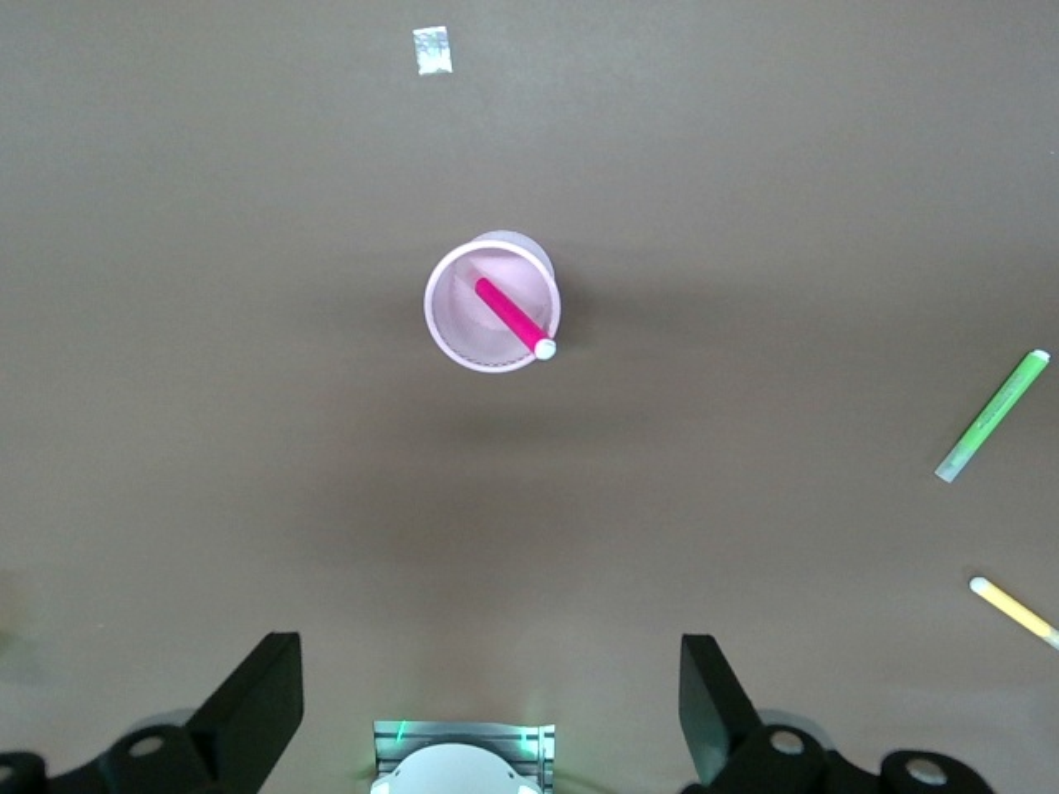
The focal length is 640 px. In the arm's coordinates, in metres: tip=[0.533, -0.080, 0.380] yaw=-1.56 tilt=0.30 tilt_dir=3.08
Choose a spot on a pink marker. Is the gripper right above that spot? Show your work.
Pink marker: at (531, 334)
Spot straight below the gripper: (528, 326)
Gap right in the image ≈ 0.002 m
Gap up in the image ≈ -0.003 m
Image right, in the arm's axes = (cos(yaw), sin(yaw)) = (cos(-1.56), sin(-1.56)) = (0.011, -1.000)
Image up, in the arm's axes = (-sin(yaw), cos(yaw)) = (1.000, 0.011)
Move = gap right × image right + gap up × image up = 0.002 × (0.011, -1.000) + (-0.003) × (1.000, 0.011) = (-0.003, -0.002) m
Target = tip + move = (0.533, -0.080) + (-0.003, -0.002) = (0.530, -0.082) m
Distance to move = √((-0.003)² + (-0.002)²) = 0.004 m
Lined up (within 0.02 m)? 0.004 < 0.02, so yes
